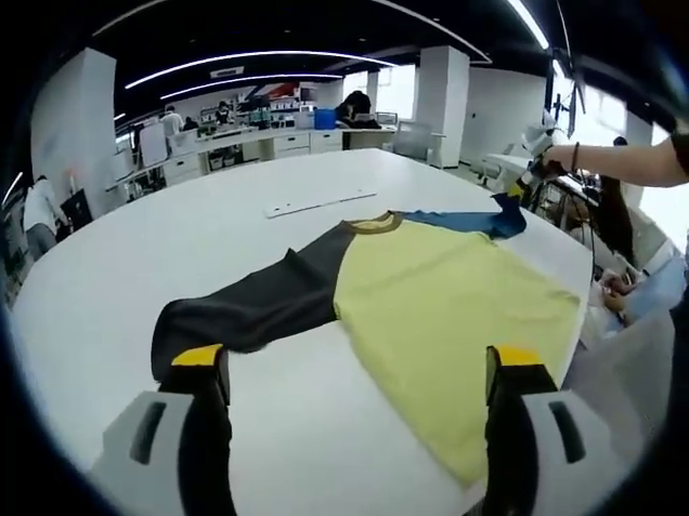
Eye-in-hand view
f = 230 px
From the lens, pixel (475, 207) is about 21.4 inches away.
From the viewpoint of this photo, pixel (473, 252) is 14.2 inches away.
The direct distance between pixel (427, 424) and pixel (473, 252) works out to 11.9 inches.
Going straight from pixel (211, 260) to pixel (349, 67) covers 289.3 inches.
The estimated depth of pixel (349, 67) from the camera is 198.8 inches.
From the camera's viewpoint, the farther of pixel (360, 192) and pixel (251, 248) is pixel (360, 192).
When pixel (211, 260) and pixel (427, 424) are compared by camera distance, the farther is pixel (211, 260).
